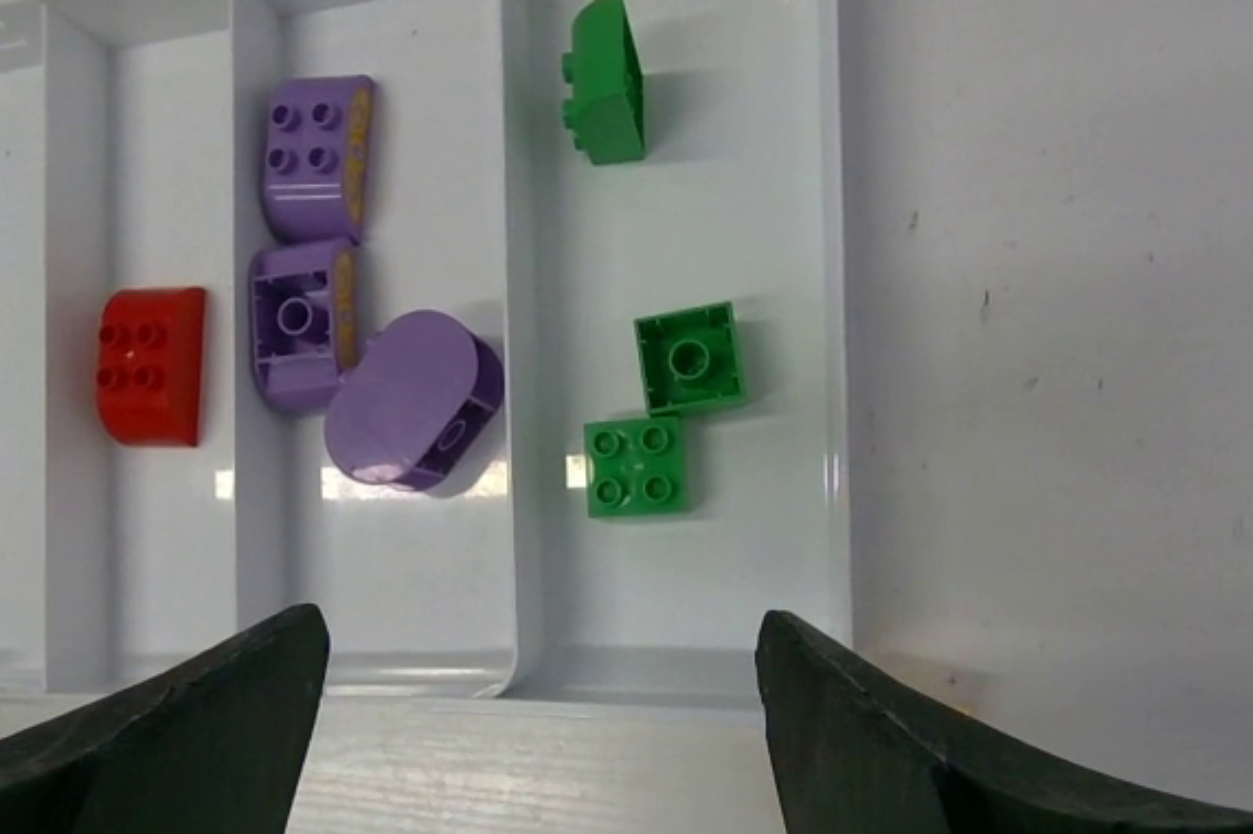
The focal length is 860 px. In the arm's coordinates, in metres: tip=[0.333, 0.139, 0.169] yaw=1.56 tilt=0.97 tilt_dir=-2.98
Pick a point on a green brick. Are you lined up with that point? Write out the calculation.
Green brick: at (630, 455)
Spot straight below the gripper: (668, 607)
Offset right in the image ≈ -0.010 m
Offset up in the image ≈ 0.050 m
Image right, in the arm's axes = (cos(yaw), sin(yaw)) = (cos(1.56), sin(1.56)) = (0.011, 1.000)
Image up, in the arm's axes = (-sin(yaw), cos(yaw)) = (-1.000, 0.011)
Move = offset right · image right + offset up · image up = -0.010 · (0.011, 1.000) + 0.050 · (-1.000, 0.011) = (-0.050, -0.009) m
New position = tip + move = (0.333, 0.139) + (-0.050, -0.009) = (0.283, 0.130) m
Length of the move = √((-0.050)² + (-0.009)²) = 0.051 m
Lined up (within 0.02 m)? 0.051 ≥ 0.02, so no
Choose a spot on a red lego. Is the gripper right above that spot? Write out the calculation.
Red lego: at (152, 328)
Spot straight below the gripper: (668, 607)
Offset right in the image ≈ -0.186 m
Offset up in the image ≈ 0.102 m
Image right, in the arm's axes = (cos(yaw), sin(yaw)) = (cos(1.56), sin(1.56)) = (0.011, 1.000)
Image up, in the arm's axes = (-sin(yaw), cos(yaw)) = (-1.000, 0.011)
Move = offset right · image right + offset up · image up = -0.186 · (0.011, 1.000) + 0.102 · (-1.000, 0.011) = (-0.104, -0.185) m
New position = tip + move = (0.333, 0.139) + (-0.104, -0.185) = (0.229, -0.046) m
Length of the move = √((-0.104)² + (-0.185)²) = 0.212 m
Lined up (within 0.02 m)? 0.212 ≥ 0.02, so no
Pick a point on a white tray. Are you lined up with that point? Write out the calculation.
White tray: at (55, 159)
Spot straight below the gripper: (668, 607)
Offset right in the image ≈ -0.231 m
Offset up in the image ≈ 0.172 m
Image right, in the arm's axes = (cos(yaw), sin(yaw)) = (cos(1.56), sin(1.56)) = (0.011, 1.000)
Image up, in the arm's axes = (-sin(yaw), cos(yaw)) = (-1.000, 0.011)
Move = offset right · image right + offset up · image up = -0.231 · (0.011, 1.000) + 0.172 · (-1.000, 0.011) = (-0.175, -0.229) m
New position = tip + move = (0.333, 0.139) + (-0.175, -0.229) = (0.158, -0.090) m
Length of the move = √((-0.175)² + (-0.229)²) = 0.288 m
Lined up (within 0.02 m)? 0.288 ≥ 0.02, so no
